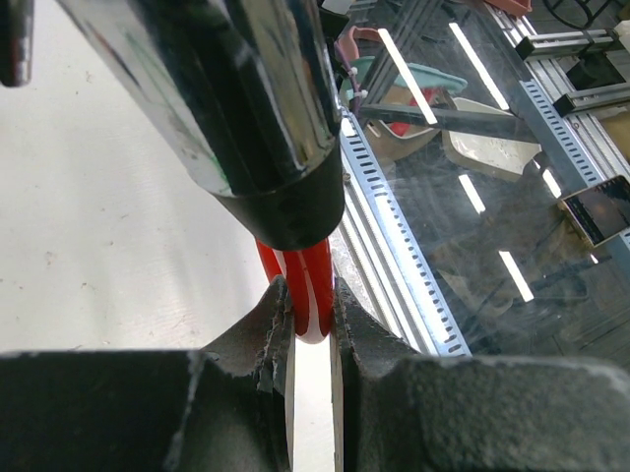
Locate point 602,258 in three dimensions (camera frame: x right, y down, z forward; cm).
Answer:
(40.5, 2.6, 53.7)

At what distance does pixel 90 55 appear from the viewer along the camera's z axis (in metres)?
0.429

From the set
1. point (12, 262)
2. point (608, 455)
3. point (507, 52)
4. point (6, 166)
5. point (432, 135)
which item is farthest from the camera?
point (507, 52)

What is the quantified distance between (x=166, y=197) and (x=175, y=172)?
0.100 feet

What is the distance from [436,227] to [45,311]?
0.412m

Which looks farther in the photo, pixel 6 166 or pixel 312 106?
pixel 6 166

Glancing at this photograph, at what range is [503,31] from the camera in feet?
2.254

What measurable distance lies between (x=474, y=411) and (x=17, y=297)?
392 mm

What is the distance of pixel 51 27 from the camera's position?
16.86 inches

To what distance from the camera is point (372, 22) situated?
594 mm

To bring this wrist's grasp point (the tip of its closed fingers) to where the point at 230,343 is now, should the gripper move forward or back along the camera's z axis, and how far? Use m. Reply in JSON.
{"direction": "back", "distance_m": 0.067}

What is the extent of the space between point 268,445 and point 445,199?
0.462 meters

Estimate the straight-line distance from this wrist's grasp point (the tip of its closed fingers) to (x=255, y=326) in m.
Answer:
0.058

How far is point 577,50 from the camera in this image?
2.321ft

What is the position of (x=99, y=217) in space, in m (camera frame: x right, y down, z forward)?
(-0.205, -0.021, 0.364)

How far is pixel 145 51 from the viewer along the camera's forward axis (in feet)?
0.169

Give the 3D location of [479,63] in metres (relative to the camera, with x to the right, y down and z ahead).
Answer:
(0.271, -0.291, 0.630)

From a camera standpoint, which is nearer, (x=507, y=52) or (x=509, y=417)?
(x=509, y=417)

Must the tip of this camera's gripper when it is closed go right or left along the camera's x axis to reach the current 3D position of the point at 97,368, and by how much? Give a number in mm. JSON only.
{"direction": "left", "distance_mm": 19}

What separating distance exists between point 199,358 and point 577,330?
1.832 feet

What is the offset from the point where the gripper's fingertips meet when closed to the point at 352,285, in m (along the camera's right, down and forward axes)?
(0.040, 0.031, 0.263)

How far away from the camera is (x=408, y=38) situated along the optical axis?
0.601 m

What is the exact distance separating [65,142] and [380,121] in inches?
14.47

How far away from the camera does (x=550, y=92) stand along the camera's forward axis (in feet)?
2.148

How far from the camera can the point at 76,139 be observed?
38.7cm

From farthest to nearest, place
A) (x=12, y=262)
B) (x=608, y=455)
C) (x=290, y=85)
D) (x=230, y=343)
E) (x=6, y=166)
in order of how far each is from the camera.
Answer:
(x=6, y=166), (x=12, y=262), (x=230, y=343), (x=290, y=85), (x=608, y=455)

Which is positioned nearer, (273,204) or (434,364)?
(434,364)
